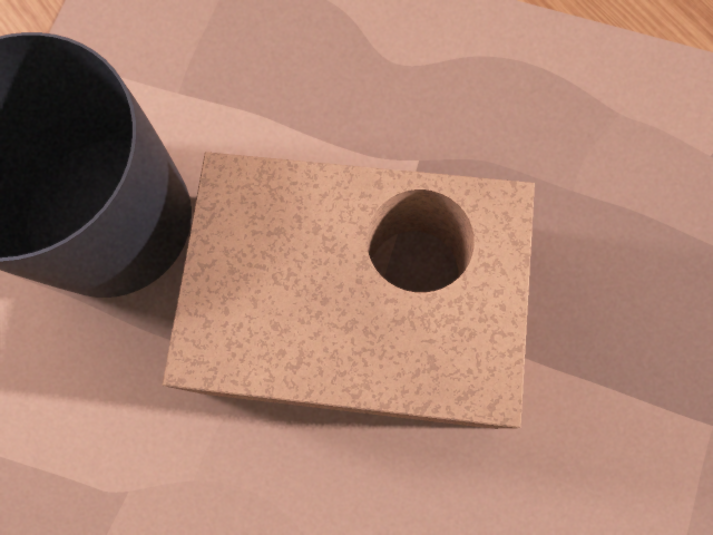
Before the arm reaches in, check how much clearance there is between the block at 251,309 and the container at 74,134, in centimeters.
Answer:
1.5
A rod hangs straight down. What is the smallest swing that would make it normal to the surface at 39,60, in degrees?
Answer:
88
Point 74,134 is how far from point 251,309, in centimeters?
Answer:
13.3
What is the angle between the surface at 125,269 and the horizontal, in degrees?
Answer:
86
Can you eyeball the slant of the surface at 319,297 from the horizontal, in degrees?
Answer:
0
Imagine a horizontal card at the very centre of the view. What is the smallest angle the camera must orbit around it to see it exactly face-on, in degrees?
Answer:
14
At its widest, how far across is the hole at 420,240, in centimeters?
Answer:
4.0
